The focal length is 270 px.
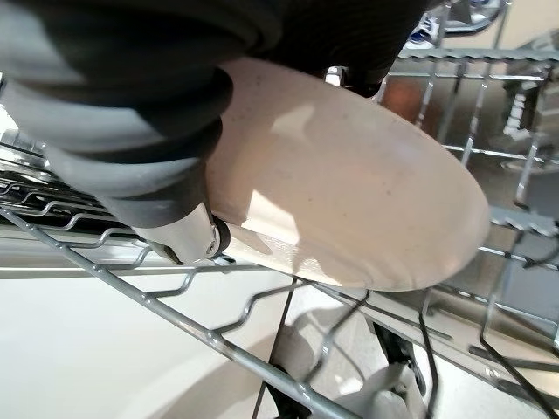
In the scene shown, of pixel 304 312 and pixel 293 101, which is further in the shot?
pixel 304 312

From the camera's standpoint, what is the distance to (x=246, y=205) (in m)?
0.10

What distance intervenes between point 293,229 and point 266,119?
0.04m

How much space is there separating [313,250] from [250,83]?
0.230ft

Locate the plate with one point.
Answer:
(349,209)

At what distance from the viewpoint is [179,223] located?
8.4 centimetres

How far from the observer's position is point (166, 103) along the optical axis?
0.05 metres

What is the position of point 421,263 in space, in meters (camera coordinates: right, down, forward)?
(0.067, 0.017, 0.119)

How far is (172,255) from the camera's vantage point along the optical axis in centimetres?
10.7

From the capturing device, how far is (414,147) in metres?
0.09

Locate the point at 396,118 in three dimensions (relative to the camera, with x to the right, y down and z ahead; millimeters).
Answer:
(38, -31, 82)

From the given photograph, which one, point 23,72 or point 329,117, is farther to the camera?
point 329,117

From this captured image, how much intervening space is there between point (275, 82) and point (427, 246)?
88 mm

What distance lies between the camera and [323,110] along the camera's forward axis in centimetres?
8.0

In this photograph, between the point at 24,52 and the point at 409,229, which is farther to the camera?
the point at 409,229

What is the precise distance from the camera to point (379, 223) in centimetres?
10.3

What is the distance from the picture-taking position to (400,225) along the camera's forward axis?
104mm
